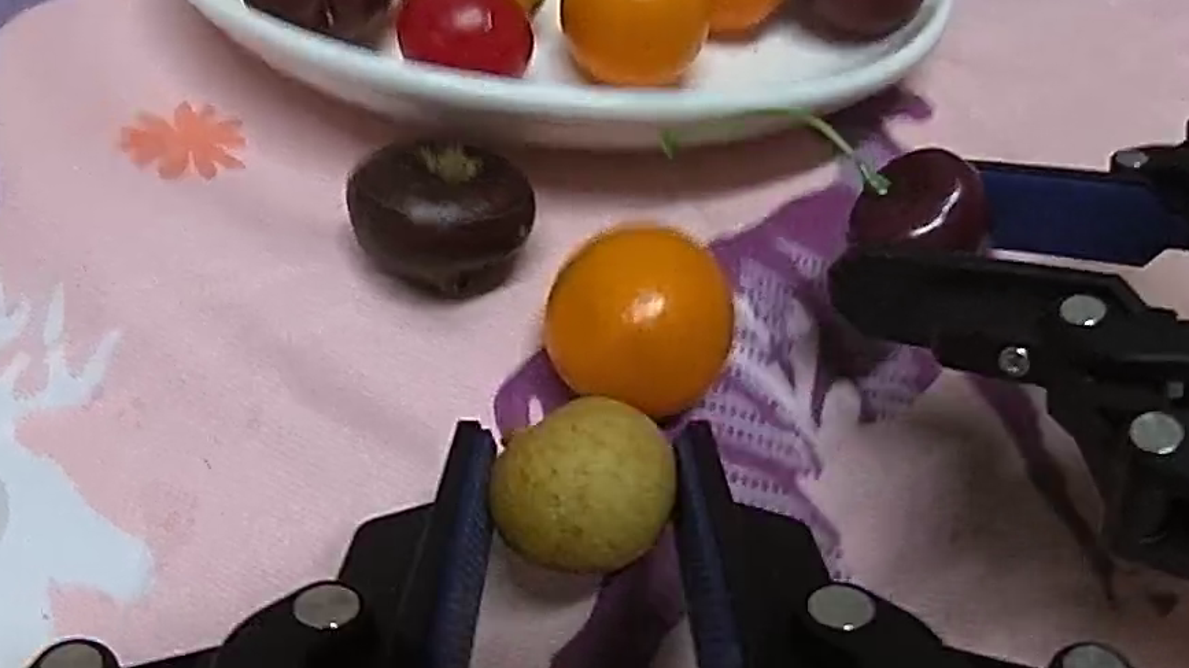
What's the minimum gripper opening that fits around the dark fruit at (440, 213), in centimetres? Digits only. 4
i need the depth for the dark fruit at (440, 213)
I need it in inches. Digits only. 6
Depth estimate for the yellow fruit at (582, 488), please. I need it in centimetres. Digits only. 11
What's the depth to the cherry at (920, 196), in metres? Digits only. 0.15
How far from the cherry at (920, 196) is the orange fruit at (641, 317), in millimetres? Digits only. 56
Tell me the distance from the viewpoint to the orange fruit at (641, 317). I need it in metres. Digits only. 0.14
